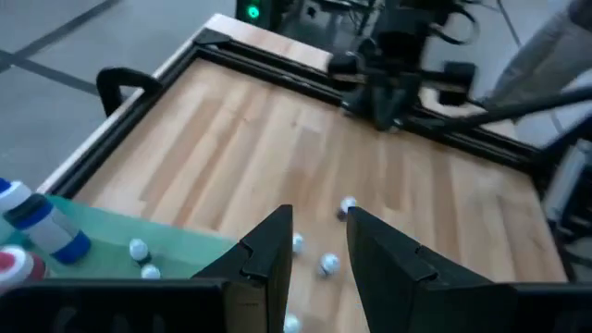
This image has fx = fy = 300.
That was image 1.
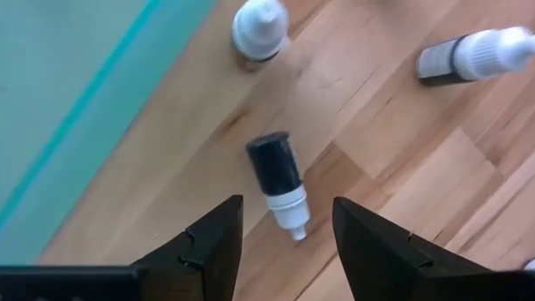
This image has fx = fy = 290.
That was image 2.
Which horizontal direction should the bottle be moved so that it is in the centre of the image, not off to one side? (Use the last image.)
left
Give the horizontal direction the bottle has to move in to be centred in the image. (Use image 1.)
right
